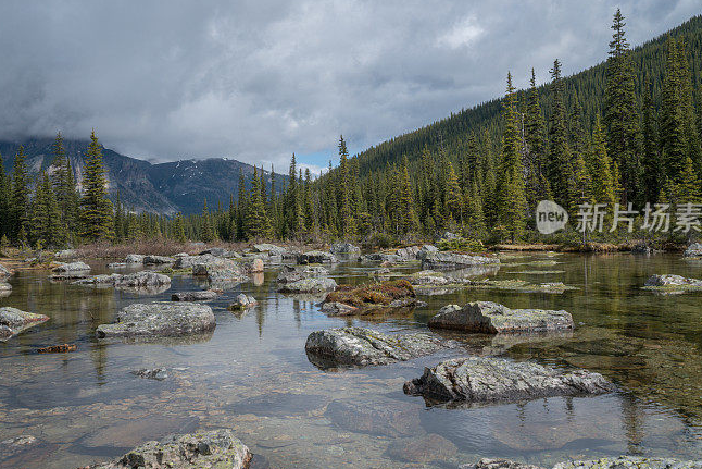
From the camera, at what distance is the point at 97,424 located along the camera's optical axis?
6.40 metres

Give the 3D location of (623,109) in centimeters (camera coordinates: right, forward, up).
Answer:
(3895, 6402, 1794)

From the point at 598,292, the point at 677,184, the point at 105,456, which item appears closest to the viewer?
the point at 105,456

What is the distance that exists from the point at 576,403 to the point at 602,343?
4434 millimetres

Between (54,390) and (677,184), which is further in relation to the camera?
(677,184)

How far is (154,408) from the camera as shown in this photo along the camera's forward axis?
7084 millimetres

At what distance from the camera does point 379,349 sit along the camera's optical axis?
10.2 metres

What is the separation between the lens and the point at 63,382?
8.39 meters

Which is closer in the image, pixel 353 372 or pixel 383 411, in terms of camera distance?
pixel 383 411

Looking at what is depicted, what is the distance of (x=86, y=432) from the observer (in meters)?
6.15

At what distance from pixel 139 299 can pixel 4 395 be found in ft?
42.3

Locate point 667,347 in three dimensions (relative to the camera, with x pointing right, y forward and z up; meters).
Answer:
(7.01, 10.14, -2.49)

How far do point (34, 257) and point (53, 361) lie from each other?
59003mm

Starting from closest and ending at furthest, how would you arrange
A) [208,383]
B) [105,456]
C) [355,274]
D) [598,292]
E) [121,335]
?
[105,456] → [208,383] → [121,335] → [598,292] → [355,274]

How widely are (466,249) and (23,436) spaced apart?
4764 centimetres

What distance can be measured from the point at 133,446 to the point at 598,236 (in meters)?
55.6

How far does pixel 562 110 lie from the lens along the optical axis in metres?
69.6

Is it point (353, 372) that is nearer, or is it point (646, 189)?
point (353, 372)

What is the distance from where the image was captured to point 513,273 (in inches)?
1125

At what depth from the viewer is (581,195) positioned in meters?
58.5

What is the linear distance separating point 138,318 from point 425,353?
879cm

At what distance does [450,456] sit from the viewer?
544 cm

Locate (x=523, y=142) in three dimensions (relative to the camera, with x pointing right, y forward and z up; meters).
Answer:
(26.60, 69.02, 14.32)
